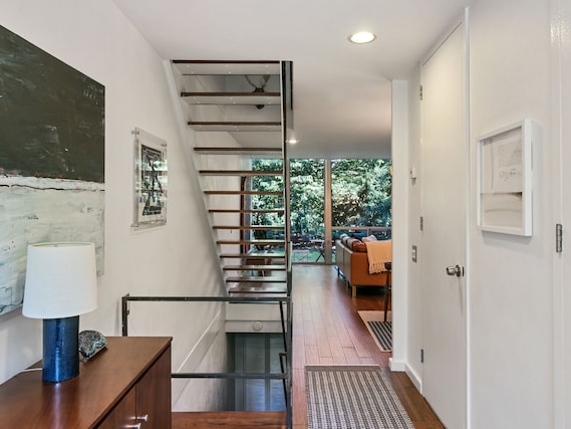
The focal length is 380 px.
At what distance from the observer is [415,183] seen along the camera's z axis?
292cm

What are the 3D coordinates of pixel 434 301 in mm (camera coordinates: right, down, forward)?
(974, 572, 2478)

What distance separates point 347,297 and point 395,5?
478 centimetres

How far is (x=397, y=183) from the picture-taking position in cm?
314

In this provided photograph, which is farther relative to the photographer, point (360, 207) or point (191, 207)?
point (360, 207)

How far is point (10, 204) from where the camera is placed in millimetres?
1232

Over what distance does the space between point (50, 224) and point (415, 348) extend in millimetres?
2585

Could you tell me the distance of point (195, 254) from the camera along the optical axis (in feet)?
11.9

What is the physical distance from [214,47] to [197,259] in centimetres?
197

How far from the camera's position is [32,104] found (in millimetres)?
1331

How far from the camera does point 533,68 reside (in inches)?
54.2

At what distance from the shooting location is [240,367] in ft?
18.5

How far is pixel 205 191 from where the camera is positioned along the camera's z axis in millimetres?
3732

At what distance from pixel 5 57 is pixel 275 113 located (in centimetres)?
363

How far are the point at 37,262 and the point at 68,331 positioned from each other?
0.75 ft

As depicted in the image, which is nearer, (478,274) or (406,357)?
(478,274)

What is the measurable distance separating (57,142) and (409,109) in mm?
2539

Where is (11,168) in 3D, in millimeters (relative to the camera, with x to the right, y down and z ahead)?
(-867, -146, 1234)

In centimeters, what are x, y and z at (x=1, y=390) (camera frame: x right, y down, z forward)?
(-84, 52, 115)

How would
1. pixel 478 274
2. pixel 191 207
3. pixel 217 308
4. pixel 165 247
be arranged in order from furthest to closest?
pixel 217 308
pixel 191 207
pixel 165 247
pixel 478 274

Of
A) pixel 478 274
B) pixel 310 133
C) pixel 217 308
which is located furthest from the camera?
pixel 310 133

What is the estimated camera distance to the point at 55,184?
146 centimetres
